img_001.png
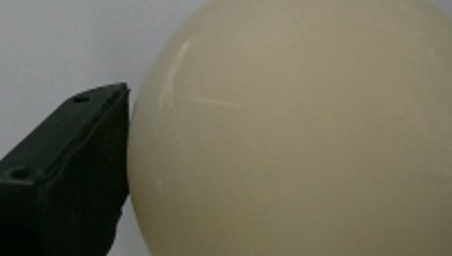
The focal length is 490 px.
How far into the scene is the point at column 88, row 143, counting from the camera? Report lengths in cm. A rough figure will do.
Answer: 7
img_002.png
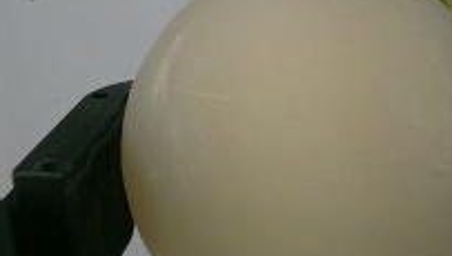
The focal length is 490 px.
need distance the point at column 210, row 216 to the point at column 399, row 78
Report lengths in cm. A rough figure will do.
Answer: 4
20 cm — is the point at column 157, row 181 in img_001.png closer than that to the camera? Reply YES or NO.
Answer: YES
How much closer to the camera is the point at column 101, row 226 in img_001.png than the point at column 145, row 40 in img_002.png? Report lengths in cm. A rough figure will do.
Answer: 12
